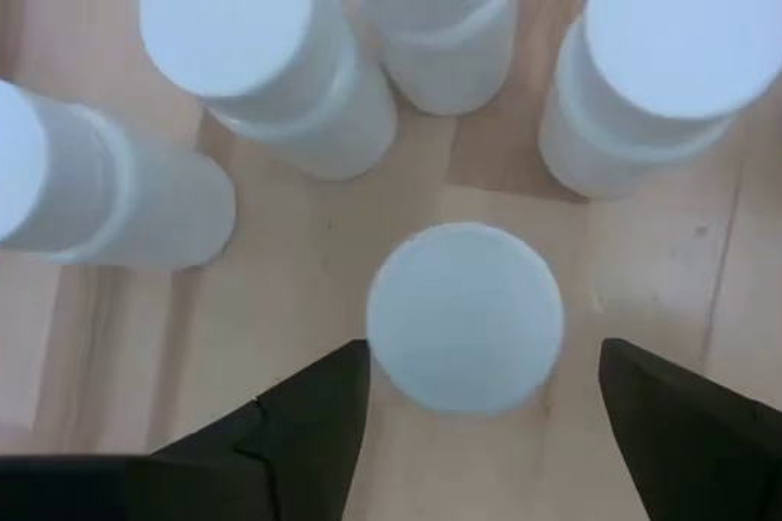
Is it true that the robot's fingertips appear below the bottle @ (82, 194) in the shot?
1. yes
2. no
1
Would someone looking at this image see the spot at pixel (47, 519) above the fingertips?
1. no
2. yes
1
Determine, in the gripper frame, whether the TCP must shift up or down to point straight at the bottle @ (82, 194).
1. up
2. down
1
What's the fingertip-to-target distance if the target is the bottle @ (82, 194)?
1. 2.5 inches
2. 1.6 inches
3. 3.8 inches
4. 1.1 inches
3
